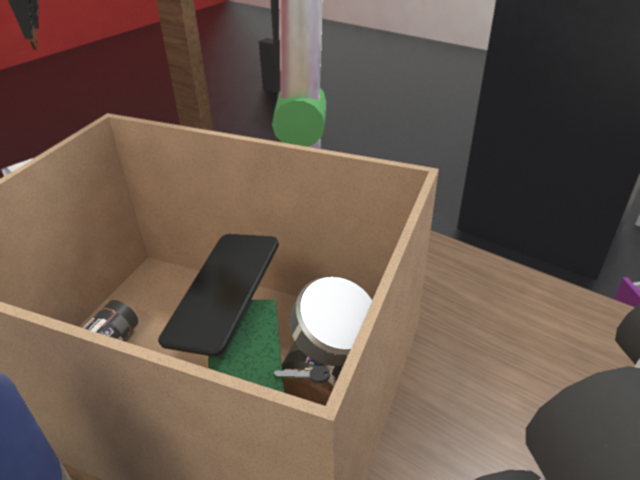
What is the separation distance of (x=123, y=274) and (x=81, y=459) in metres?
0.279

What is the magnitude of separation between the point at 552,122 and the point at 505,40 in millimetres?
279

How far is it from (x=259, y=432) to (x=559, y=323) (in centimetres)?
45.7

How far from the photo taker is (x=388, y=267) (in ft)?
1.333

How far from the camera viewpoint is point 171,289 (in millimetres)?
711

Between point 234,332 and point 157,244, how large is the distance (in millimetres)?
309

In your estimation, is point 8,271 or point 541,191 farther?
point 541,191

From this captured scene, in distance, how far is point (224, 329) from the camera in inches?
18.83

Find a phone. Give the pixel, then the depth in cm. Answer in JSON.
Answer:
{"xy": [219, 295], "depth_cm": 51.1}

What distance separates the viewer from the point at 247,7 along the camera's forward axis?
4.583m

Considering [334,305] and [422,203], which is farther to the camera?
[334,305]

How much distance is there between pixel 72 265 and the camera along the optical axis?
62.9cm

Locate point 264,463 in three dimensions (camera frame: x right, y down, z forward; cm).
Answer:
(-3.8, 15.3, 36.4)

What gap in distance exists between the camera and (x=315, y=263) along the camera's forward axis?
64.9cm

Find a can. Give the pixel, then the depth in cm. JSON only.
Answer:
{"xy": [328, 318], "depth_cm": 50.5}

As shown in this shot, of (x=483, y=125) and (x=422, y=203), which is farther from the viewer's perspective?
(x=483, y=125)

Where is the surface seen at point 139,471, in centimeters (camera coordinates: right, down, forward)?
(-15.6, 20.0, 45.9)

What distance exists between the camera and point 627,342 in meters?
0.439

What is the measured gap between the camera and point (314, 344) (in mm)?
490
